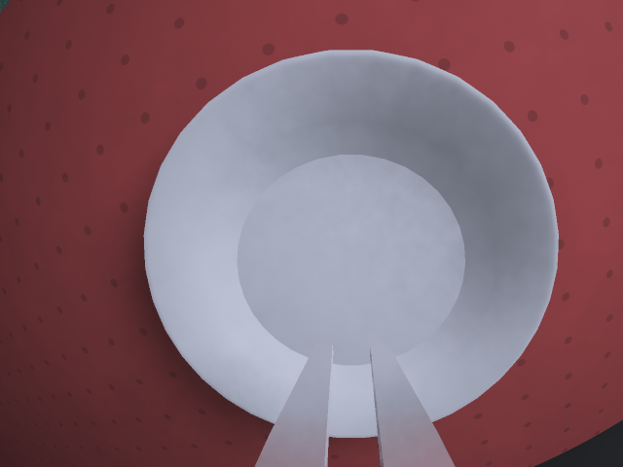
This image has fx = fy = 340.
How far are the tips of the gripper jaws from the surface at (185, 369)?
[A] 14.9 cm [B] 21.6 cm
A
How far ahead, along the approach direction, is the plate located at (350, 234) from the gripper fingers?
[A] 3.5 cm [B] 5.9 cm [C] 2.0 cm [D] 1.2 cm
B
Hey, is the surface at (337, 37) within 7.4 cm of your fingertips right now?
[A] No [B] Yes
A
